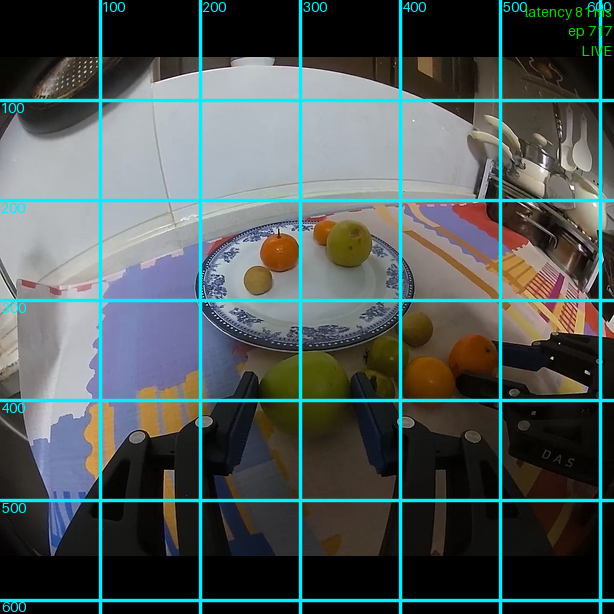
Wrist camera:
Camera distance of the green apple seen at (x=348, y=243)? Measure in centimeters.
22.1 centimetres
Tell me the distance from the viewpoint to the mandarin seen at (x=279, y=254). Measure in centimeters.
22.7 centimetres
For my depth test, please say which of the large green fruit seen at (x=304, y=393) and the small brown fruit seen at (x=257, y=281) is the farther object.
the small brown fruit
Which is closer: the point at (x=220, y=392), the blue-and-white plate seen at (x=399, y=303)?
the point at (x=220, y=392)
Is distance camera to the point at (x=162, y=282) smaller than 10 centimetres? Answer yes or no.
no
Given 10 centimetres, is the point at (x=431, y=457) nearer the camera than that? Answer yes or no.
yes
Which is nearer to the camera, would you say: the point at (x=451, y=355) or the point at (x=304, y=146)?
the point at (x=451, y=355)
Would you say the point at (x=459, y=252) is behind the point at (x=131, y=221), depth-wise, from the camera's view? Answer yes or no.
yes
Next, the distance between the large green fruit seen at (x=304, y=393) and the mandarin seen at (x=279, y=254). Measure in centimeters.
16.2 centimetres
